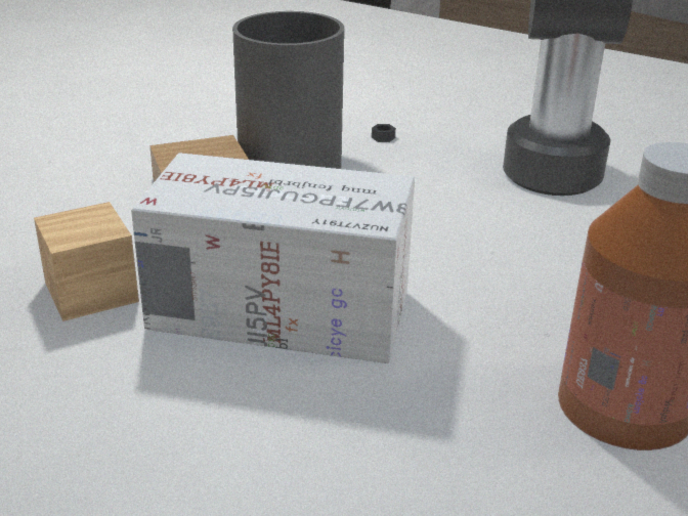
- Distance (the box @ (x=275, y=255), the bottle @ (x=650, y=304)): 17 centimetres.
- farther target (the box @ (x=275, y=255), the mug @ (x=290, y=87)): The mug.
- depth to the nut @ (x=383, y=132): 69 centimetres.
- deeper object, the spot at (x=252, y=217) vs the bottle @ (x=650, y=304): The spot at (x=252, y=217).
